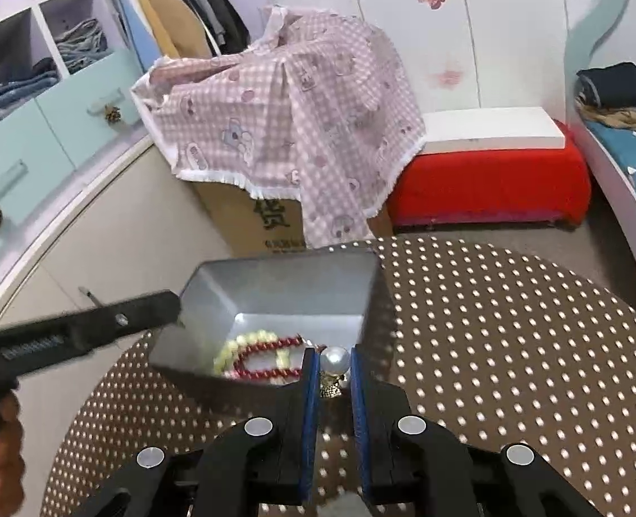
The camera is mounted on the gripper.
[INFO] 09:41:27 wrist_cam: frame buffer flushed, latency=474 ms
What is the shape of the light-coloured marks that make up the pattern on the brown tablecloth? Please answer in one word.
Round
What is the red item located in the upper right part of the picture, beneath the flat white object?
It is a low piece of furniture or a box covered in red fabric.
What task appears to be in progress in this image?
A robotic gripper appears to be handling beaded jewellery at a grey metal container.
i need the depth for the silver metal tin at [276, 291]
approximately 26.3 centimetres
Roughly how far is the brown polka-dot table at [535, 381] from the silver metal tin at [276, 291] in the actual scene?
approximately 19.5 centimetres
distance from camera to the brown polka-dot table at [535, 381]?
approximately 17.4 centimetres
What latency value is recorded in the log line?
474 ms
